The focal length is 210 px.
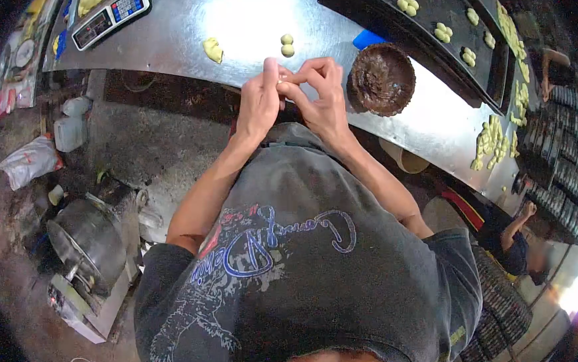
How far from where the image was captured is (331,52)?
475 millimetres

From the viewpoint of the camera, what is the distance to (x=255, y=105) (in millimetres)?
277

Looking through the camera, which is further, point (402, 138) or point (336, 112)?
point (402, 138)

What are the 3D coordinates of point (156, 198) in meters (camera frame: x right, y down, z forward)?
(-1.102, 0.146, 1.437)

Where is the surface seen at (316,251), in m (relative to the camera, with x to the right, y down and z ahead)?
(0.026, 0.066, 0.184)

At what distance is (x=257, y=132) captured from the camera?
0.983ft

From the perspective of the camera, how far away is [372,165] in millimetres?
335

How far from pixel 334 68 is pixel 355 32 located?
1.108 ft

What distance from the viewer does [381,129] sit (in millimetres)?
590

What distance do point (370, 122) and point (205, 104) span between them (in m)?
1.109

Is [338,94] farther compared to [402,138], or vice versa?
[402,138]

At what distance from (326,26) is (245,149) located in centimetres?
44.2

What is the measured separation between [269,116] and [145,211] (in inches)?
66.90

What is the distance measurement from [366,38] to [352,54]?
0.074 metres

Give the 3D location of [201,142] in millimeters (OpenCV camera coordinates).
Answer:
(-635, -281, 1371)

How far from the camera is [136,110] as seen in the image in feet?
3.577

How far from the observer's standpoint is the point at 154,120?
117.3cm

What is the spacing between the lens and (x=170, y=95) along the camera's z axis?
1121 millimetres

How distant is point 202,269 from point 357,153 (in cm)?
27.9

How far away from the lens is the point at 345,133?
12.16 inches
